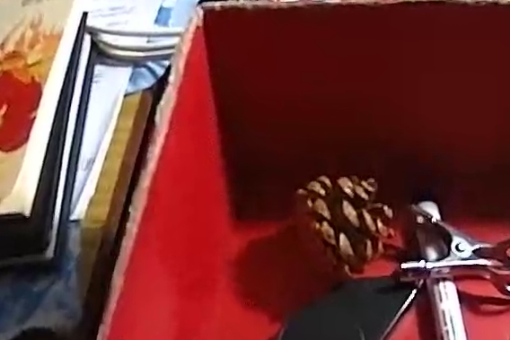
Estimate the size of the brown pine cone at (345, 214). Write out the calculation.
Real size ≈ 4.7 cm
Edges: (318, 177), (376, 257)
Apparent size = √((376 − 318)² + (257 − 177)²) = 99 px
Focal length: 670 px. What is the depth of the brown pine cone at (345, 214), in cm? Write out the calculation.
Depth = focal length × real size ÷ apparent size = 670 × 4.7 ÷ 99 = 31.8 cm
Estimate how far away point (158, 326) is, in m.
0.236
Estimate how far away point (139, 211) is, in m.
0.221
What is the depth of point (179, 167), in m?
0.265
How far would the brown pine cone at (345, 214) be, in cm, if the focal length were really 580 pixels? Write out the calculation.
Depth = focal length × real size ÷ apparent size = 580 × 4.7 ÷ 99 = 27.5 cm
